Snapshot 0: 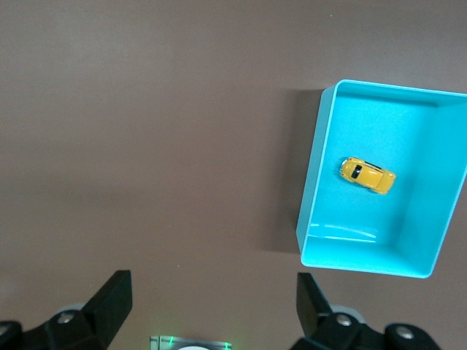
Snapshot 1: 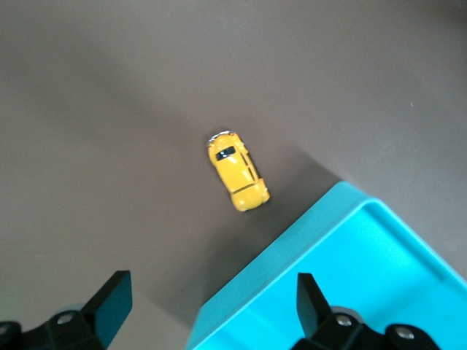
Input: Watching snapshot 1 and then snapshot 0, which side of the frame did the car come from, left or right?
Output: left
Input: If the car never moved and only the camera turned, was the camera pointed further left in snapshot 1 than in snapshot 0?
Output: no
